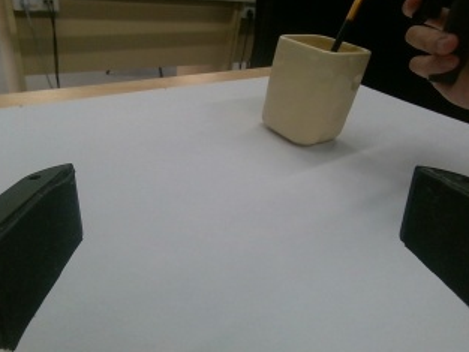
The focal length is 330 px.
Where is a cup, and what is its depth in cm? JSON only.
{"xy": [315, 77], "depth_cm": 33.9}
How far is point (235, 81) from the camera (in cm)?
57.1
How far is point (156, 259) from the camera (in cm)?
22.1
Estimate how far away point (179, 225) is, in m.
0.25
